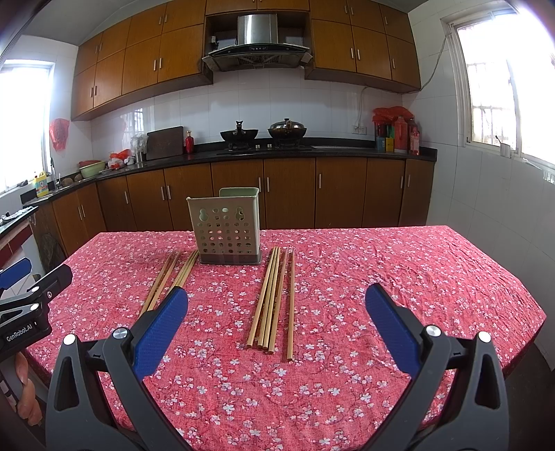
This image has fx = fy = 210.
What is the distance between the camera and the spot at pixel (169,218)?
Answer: 1.56 m
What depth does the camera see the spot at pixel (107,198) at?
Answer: 1.44 m
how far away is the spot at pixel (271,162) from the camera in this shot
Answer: 1.46 m
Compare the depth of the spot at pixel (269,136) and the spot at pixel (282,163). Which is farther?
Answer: the spot at pixel (269,136)
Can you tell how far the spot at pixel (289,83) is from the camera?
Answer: 1.71 m
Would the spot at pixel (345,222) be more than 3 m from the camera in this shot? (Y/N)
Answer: N
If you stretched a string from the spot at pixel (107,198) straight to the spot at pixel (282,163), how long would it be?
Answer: 1.54 m
